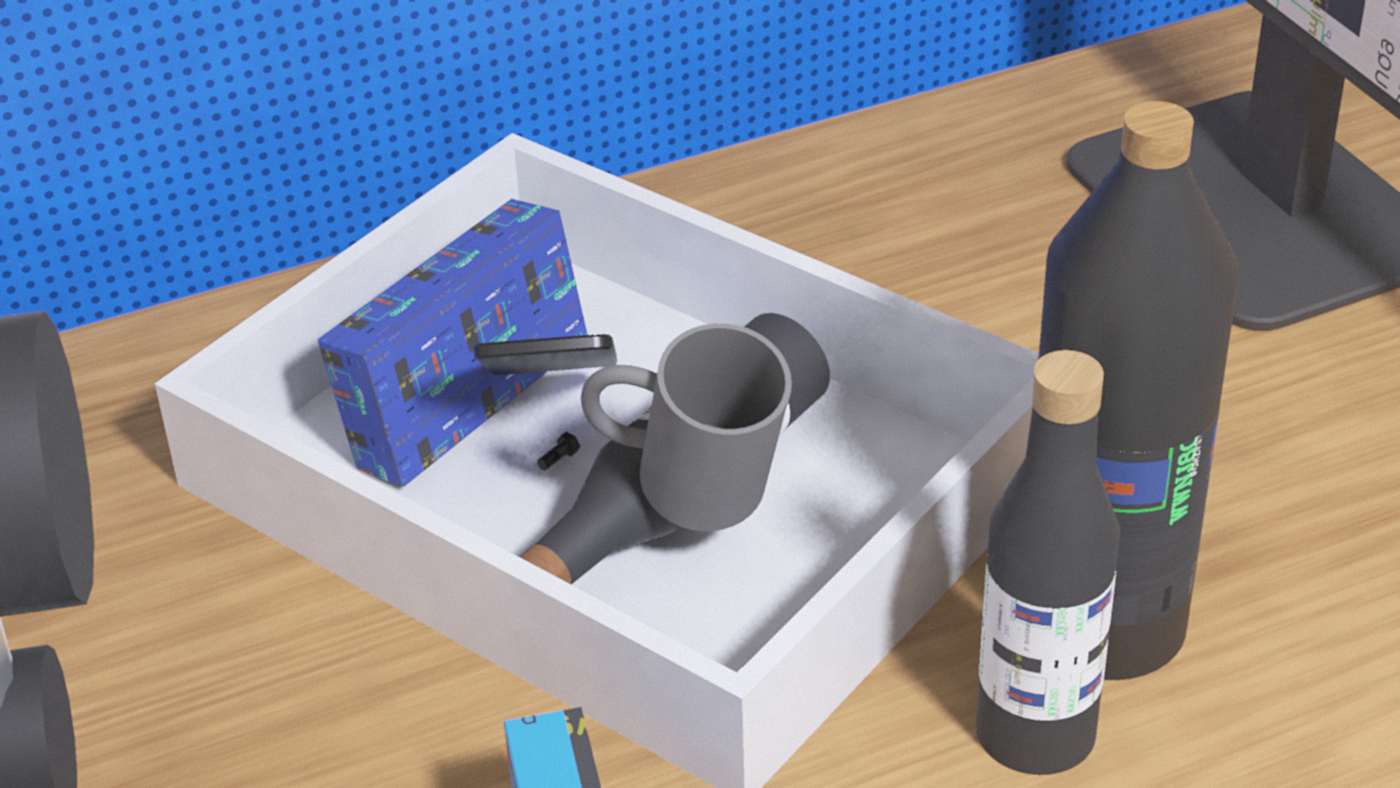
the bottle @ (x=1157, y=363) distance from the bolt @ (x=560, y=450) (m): 0.39
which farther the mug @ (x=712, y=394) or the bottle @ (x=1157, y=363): mug
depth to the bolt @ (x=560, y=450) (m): 1.33
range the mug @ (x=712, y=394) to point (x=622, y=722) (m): 0.18
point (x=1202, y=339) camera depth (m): 1.07
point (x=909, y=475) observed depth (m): 1.32
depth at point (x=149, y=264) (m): 1.57
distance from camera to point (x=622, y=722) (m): 1.18
